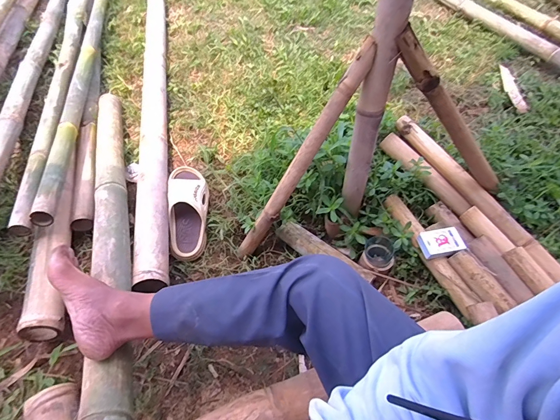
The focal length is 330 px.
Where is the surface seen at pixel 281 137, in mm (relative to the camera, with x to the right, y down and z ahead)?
(5, -213, 963)

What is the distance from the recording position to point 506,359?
0.292 m

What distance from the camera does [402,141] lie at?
0.965m

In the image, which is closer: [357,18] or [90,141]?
[90,141]

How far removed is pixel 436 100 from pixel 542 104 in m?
0.708

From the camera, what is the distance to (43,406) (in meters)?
0.620

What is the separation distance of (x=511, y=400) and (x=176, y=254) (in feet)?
2.485

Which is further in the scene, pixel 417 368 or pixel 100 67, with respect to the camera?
pixel 100 67

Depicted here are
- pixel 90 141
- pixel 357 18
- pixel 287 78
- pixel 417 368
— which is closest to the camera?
pixel 417 368

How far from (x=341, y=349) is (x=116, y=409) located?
0.354 meters

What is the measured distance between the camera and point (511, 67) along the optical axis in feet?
4.031

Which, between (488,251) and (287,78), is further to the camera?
(287,78)

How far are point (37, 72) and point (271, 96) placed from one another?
0.867 meters

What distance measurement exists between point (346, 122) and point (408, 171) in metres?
0.245

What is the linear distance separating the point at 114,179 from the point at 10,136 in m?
0.366

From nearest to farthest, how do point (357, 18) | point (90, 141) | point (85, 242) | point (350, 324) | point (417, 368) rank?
1. point (417, 368)
2. point (350, 324)
3. point (85, 242)
4. point (90, 141)
5. point (357, 18)

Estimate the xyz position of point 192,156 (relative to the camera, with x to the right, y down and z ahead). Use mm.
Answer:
(-274, -166, 1029)

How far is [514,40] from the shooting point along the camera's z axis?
126.4 centimetres

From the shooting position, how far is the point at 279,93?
44.82 inches

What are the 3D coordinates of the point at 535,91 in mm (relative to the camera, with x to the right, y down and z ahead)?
(874, -407, 1123)

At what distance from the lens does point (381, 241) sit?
83.6cm

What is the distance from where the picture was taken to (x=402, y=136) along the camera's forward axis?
98.1cm

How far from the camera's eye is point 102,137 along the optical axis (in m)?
1.025
